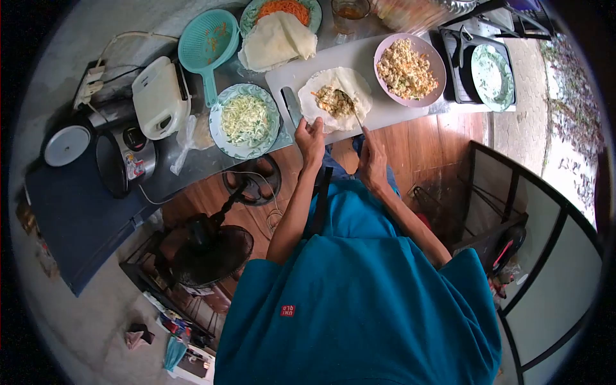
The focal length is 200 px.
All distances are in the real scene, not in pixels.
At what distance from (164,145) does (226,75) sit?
0.332 meters

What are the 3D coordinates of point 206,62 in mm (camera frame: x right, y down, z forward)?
(-292, -376, 402)

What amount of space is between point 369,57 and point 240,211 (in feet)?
5.192

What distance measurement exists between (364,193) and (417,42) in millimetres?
430

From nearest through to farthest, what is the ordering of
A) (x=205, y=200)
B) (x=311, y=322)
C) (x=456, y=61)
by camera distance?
1. (x=311, y=322)
2. (x=456, y=61)
3. (x=205, y=200)

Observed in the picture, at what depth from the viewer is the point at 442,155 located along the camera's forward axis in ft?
3.948

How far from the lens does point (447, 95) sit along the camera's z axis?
40.5 centimetres

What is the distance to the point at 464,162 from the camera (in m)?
1.209

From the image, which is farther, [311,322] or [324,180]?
[324,180]

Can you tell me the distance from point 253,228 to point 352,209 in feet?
4.657

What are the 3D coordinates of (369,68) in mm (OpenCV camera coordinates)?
(155, -328, 414)

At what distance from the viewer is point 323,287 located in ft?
0.856

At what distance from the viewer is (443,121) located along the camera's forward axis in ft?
3.543

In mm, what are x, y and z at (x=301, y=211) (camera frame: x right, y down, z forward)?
(-18, 35, 428)

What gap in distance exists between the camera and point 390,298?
21.5cm

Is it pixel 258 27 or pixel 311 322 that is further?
pixel 258 27

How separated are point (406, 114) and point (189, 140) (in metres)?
0.584

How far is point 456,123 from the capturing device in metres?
1.054

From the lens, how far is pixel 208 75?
0.373m

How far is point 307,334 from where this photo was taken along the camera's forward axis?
0.631ft

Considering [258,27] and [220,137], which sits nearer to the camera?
[258,27]

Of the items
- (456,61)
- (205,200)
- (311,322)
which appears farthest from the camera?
(205,200)

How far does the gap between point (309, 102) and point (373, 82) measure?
0.585ft
